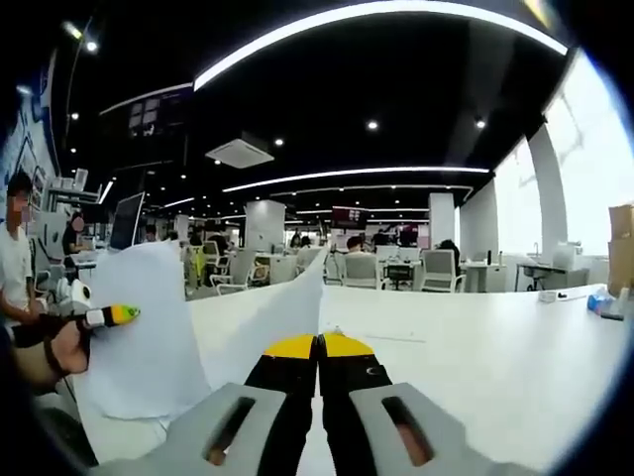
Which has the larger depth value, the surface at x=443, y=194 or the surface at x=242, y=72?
surface at x=443, y=194
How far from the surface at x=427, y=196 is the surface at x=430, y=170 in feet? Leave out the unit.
5.3
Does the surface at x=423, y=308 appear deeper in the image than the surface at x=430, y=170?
Nope.
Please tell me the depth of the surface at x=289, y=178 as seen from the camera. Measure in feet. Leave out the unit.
15.3
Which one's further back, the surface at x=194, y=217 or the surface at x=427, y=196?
surface at x=427, y=196
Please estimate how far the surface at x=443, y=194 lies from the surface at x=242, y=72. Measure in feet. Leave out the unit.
17.8
